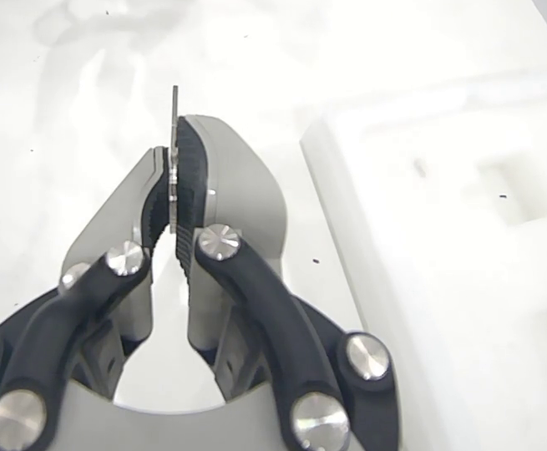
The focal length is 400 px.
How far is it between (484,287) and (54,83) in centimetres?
29.4

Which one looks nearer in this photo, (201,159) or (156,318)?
(201,159)

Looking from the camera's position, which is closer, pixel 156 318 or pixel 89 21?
pixel 156 318

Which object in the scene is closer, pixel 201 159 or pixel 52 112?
pixel 201 159

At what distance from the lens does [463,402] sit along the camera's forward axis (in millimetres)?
225

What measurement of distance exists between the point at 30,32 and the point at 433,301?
31.8 cm

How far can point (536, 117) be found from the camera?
27.9 cm

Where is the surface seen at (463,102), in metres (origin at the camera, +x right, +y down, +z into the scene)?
(0.117, -0.076, 0.265)

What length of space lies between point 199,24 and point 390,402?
288 mm

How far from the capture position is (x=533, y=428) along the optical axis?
23.2 centimetres

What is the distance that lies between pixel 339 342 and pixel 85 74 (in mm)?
259

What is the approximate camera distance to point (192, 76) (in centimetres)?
27.3

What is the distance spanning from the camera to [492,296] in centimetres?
24.4

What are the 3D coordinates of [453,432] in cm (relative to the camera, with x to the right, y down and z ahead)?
(8.1, 9.5, 22.0)

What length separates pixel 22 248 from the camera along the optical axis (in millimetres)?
219

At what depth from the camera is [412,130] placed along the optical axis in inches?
10.06

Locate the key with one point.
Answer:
(172, 113)

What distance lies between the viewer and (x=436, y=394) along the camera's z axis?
22.1cm
